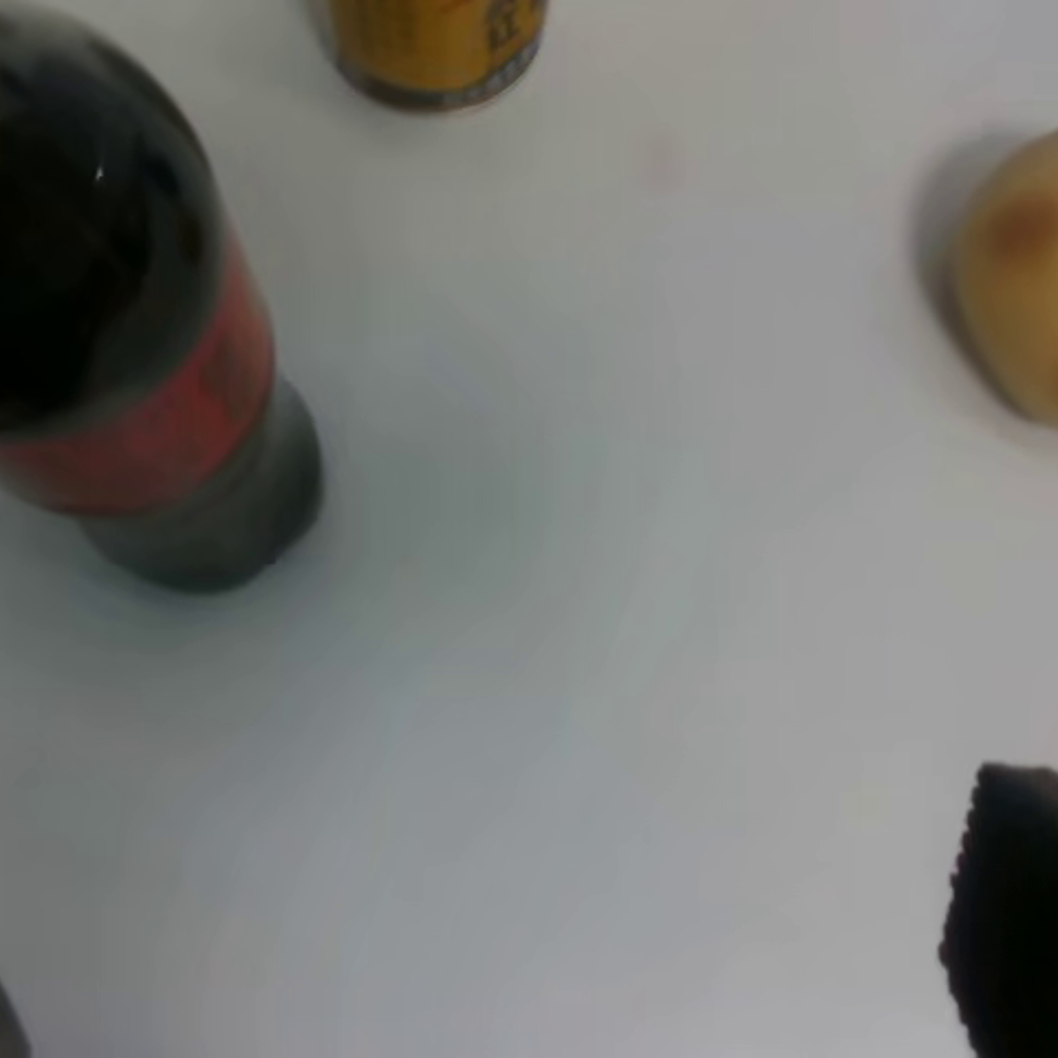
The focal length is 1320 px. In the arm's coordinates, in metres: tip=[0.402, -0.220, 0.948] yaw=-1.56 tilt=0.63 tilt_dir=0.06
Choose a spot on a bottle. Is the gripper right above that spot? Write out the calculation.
Bottle: at (7, 247)
Spot straight below the gripper: (458, 864)
Gap right in the image: about -0.054 m
Gap up in the image: about 0.075 m
Image right, in the arm's axes = (cos(yaw), sin(yaw)) = (cos(-1.56), sin(-1.56)) = (0.011, -1.000)
Image up, in the arm's axes = (-sin(yaw), cos(yaw)) = (1.000, 0.011)
Move = gap right * image right + gap up * image up = -0.054 * (0.011, -1.000) + 0.075 * (1.000, 0.011) = (0.074, 0.055) m
Target = tip + move = (0.402, -0.220) + (0.074, 0.055) = (0.476, -0.165) m
Distance to move = sqrt(0.074^2 + 0.055^2) = 0.092 m
Lined up (within 0.02 m)? 0.092 >= 0.02, so no
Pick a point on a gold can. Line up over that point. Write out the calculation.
Gold can: at (439, 56)
Spot straight below the gripper: (458, 864)
Gap right in the image: about -0.002 m
Gap up in the image: about 0.200 m
Image right, in the arm's axes = (cos(yaw), sin(yaw)) = (cos(-1.56), sin(-1.56)) = (0.011, -1.000)
Image up, in the arm's axes = (-sin(yaw), cos(yaw)) = (1.000, 0.011)
Move = gap right * image right + gap up * image up = -0.002 * (0.011, -1.000) + 0.200 * (1.000, 0.011) = (0.200, 0.004) m
Target = tip + move = (0.402, -0.220) + (0.200, 0.004) = (0.602, -0.216) m
Distance to move = sqrt(0.200^2 + 0.004^2) = 0.200 m
Lined up before moving (within 0.02 m)? 0.200 >= 0.02, so no
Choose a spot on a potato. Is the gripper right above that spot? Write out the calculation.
Potato: at (1037, 265)
Spot straight below the gripper: (458, 864)
Gap right in the image: about 0.140 m
Gap up in the image: about 0.140 m
Image right, in the arm's axes = (cos(yaw), sin(yaw)) = (cos(-1.56), sin(-1.56)) = (0.011, -1.000)
Image up, in the arm's axes = (-sin(yaw), cos(yaw)) = (1.000, 0.011)
Move = gap right * image right + gap up * image up = 0.140 * (0.011, -1.000) + 0.140 * (1.000, 0.011) = (0.142, -0.138) m
Target = tip + move = (0.402, -0.220) + (0.142, -0.138) = (0.544, -0.358) m
Distance to move = sqrt(0.142^2 + (-0.138)^2) = 0.198 m
Lined up (within 0.02 m)? 0.198 >= 0.02, so no
